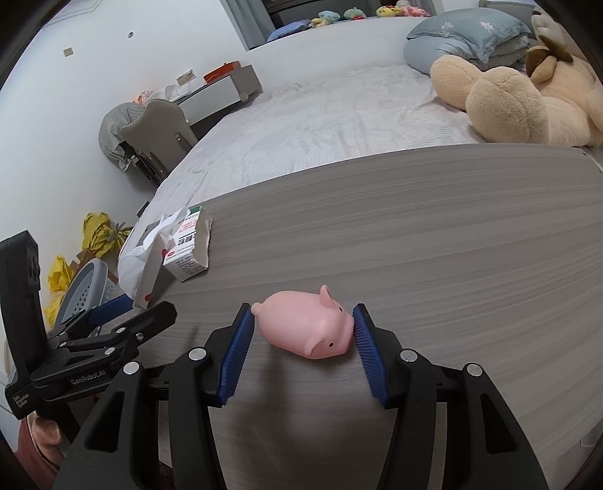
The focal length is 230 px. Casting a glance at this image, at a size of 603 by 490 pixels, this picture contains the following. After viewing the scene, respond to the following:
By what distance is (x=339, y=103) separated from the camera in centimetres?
70.0

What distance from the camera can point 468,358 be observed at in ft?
0.311

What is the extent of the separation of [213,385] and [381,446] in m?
0.091

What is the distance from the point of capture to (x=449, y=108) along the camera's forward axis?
1.556ft

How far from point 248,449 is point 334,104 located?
90.3cm

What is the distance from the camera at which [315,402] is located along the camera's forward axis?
0.368 feet

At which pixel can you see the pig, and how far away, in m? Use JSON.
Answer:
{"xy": [305, 328], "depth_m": 0.100}

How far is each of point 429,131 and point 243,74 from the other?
128.4 centimetres

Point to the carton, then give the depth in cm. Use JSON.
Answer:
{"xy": [188, 245], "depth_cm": 20.0}

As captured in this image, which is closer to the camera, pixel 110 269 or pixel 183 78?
pixel 110 269

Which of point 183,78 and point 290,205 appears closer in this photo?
point 290,205

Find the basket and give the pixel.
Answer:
[83,294]

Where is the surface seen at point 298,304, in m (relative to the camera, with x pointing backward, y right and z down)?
(-0.107, -0.002, 0.022)

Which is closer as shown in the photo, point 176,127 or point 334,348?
point 334,348

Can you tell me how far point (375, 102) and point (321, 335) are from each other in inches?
30.97

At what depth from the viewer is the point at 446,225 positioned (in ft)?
0.496

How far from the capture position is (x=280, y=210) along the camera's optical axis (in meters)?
0.227

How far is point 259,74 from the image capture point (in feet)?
4.132

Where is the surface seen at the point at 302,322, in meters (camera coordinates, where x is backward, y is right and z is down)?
(-0.101, 0.000, 0.029)

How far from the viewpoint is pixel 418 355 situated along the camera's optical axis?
71mm
